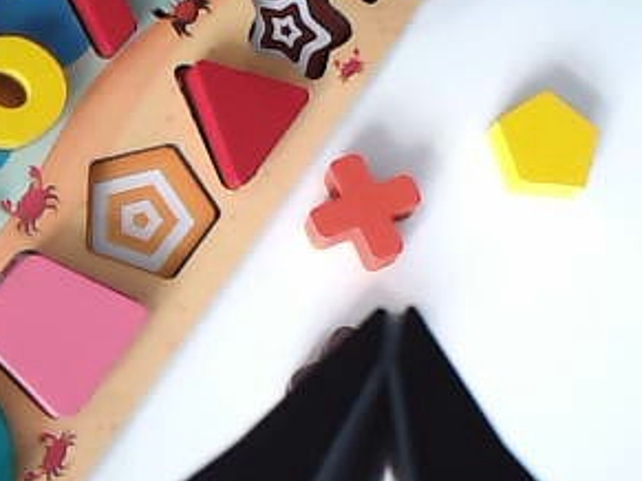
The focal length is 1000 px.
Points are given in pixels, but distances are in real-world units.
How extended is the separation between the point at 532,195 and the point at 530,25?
6.9cm

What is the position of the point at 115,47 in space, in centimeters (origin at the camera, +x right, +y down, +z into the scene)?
(-6.1, -5.9, 31.1)

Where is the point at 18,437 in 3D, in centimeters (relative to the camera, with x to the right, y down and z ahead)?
(-7.9, 5.2, 28.1)

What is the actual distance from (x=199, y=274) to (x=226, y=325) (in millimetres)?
17

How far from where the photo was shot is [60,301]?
28.8 centimetres

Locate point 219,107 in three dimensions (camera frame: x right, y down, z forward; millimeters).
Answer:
(-31, -41, 314)

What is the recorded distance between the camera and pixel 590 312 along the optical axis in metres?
0.347

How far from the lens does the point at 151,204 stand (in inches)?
12.17

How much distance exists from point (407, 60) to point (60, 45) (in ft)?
0.378

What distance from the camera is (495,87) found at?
1.176 ft

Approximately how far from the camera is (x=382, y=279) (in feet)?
1.076

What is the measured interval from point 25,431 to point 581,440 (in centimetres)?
17.5

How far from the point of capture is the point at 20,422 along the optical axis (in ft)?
0.925

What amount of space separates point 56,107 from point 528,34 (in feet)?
0.569

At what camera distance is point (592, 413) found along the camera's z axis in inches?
13.34

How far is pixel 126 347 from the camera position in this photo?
0.298 m

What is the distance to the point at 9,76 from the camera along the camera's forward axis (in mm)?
296
